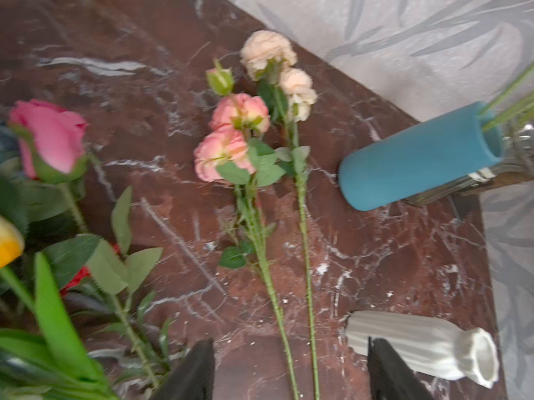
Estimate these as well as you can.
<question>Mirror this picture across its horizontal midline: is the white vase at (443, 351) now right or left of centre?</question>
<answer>Right.</answer>
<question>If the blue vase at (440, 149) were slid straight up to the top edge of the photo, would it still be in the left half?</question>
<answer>No.</answer>
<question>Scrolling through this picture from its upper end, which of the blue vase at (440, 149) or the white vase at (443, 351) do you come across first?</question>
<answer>The blue vase.</answer>
